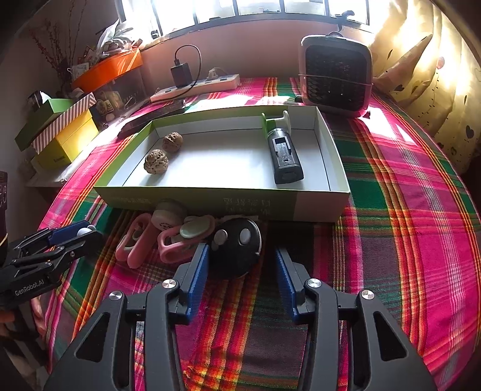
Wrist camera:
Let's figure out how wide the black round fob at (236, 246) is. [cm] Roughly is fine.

3 centimeters

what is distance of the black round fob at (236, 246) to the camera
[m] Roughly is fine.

0.10 meters

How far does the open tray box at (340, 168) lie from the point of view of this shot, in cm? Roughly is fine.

12 centimeters

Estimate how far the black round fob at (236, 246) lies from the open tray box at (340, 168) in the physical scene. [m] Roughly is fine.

0.10 meters

